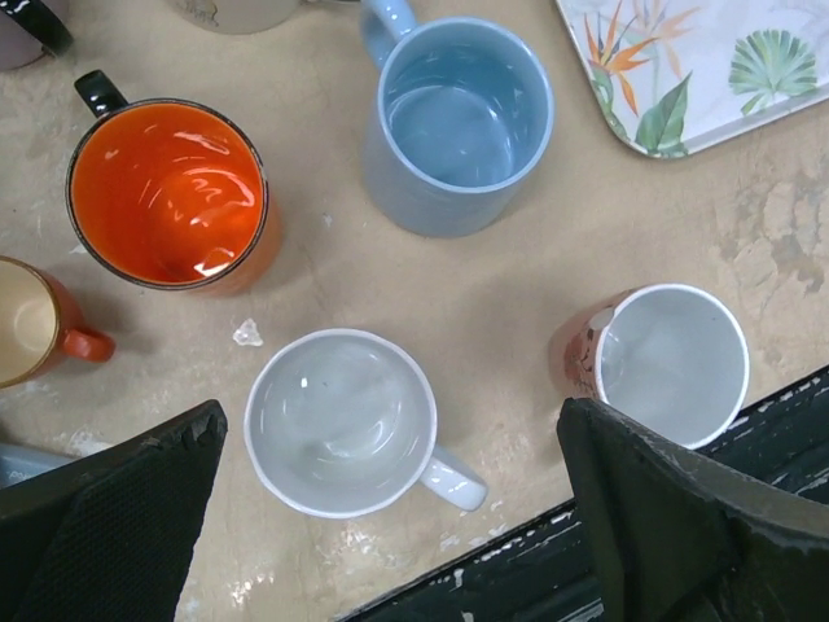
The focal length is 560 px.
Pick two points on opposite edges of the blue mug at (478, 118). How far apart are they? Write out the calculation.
Physical size ≈ 9.2 cm
Edge pixels: (371, 118), (553, 118)
Apparent size = 553 − 371 = 182 px
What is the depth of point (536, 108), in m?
0.30
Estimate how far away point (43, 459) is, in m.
0.31
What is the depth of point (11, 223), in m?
0.32
